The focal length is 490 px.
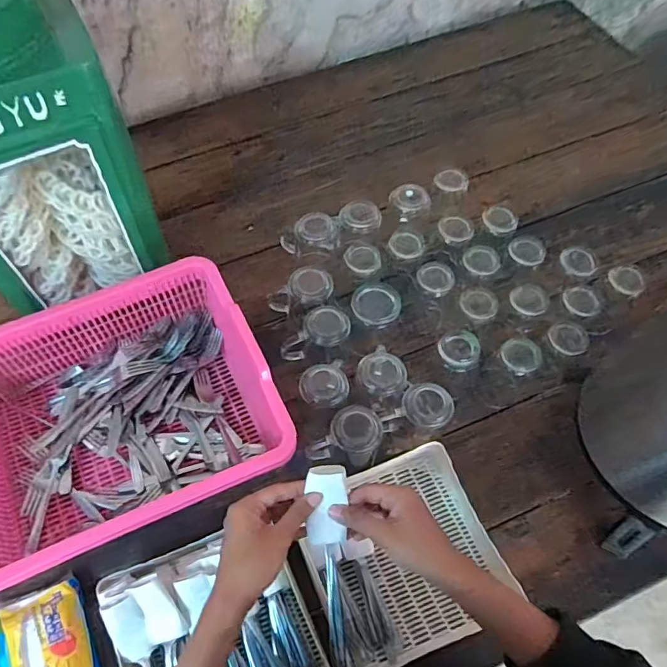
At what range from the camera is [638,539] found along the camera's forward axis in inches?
23.12

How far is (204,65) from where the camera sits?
1025mm

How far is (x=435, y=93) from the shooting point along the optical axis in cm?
103.9

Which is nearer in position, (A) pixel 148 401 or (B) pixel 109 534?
(B) pixel 109 534

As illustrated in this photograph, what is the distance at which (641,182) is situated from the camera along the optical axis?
3.038ft

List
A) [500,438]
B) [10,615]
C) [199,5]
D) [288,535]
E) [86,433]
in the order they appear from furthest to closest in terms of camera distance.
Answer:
[199,5] > [500,438] > [86,433] > [10,615] > [288,535]

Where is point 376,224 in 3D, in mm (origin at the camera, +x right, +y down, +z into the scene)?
(60, -152, 770)

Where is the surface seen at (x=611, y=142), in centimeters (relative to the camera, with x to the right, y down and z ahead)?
(48.1, -32.0, 96.2)

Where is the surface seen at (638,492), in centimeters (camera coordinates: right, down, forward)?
(32.6, 17.7, 53.4)

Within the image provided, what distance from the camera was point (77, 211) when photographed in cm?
60.6

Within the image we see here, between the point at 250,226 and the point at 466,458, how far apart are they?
0.525m

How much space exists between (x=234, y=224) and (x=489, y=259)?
1.392ft

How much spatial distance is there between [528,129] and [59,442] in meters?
0.944

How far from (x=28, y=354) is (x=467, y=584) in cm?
60.9

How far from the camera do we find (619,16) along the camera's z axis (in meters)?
1.333

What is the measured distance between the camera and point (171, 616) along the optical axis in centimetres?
47.5

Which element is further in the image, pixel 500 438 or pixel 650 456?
pixel 500 438

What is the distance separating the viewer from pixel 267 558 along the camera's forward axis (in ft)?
1.235

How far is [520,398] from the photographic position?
702 mm

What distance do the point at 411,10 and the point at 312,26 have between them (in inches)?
8.89

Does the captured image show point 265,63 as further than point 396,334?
Yes

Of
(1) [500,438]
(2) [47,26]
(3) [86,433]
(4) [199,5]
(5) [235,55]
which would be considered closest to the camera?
(2) [47,26]

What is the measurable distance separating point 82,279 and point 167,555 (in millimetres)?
413
